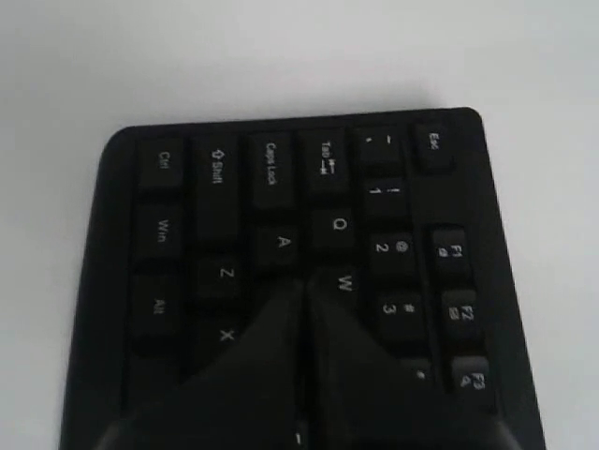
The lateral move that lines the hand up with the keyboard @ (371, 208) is 2.3 centimetres right.
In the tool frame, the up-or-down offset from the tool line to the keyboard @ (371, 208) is 1.9 centimetres up.
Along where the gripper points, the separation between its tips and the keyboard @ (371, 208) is 4.2 centimetres.
